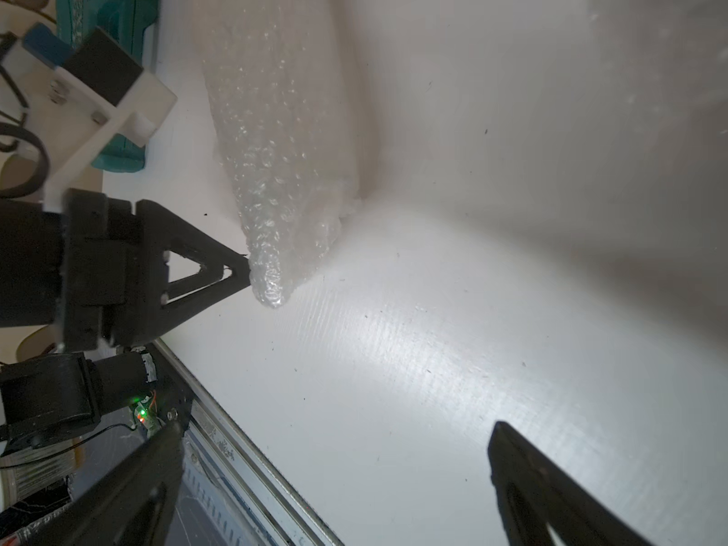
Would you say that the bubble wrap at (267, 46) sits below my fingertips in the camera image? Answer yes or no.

No

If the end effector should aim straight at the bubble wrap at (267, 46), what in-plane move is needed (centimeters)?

3.2 centimetres to the left, 11.3 centimetres up

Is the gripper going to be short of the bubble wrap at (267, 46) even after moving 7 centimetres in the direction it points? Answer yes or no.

Yes

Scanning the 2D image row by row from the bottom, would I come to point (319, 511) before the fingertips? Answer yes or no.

Yes

